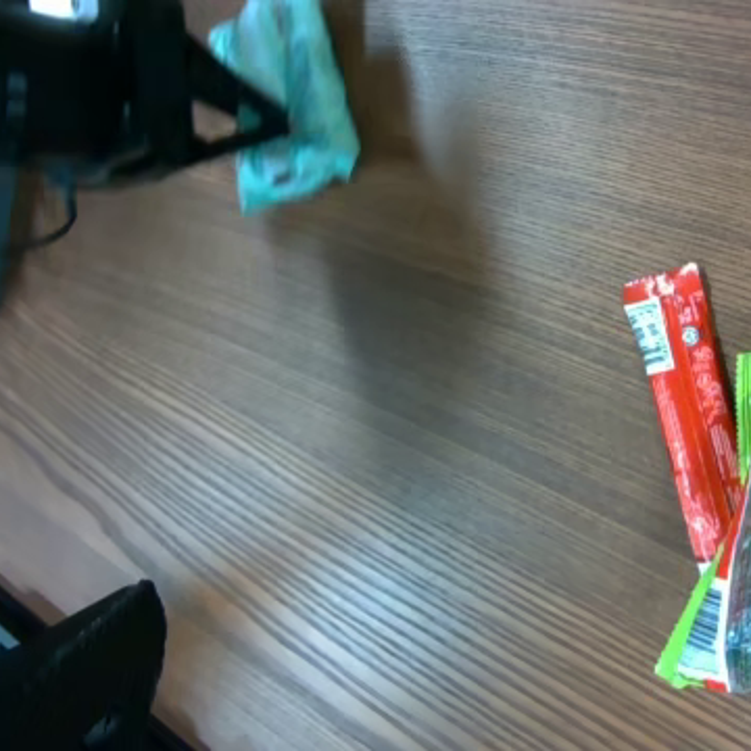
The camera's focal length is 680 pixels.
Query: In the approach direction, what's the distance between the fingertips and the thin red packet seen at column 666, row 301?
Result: 20.9 centimetres
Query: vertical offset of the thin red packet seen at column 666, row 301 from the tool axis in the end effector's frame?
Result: down: 2.2 centimetres
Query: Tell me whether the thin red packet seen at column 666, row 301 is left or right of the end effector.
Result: right
